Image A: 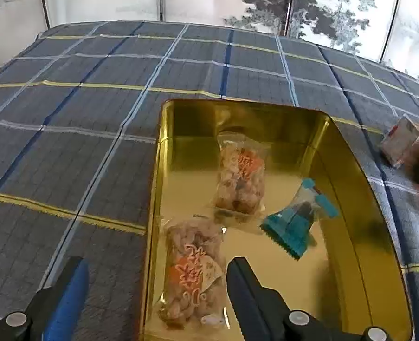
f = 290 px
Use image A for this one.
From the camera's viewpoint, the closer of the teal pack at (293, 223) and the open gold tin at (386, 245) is the open gold tin.
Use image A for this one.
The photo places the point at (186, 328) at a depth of 16 centimetres.
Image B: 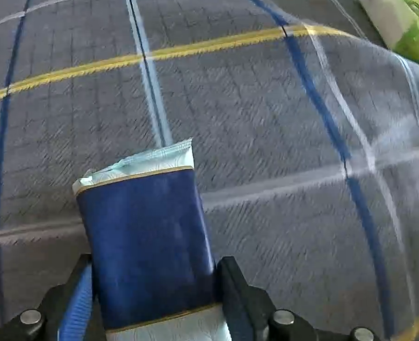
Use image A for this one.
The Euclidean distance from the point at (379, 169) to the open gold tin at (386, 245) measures 16 centimetres.
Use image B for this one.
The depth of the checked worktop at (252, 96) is 18 centimetres.
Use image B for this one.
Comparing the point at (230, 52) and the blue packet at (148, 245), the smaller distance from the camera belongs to the blue packet at (148, 245).
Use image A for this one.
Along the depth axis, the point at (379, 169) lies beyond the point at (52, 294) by 24 centimetres.
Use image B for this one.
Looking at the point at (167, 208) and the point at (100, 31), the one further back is the point at (100, 31).
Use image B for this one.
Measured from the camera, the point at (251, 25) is 20 centimetres away.
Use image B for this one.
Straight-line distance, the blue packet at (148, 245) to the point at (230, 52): 15 centimetres.
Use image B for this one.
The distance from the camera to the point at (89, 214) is 10 centimetres.
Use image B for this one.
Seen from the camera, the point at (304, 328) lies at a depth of 7 centimetres.
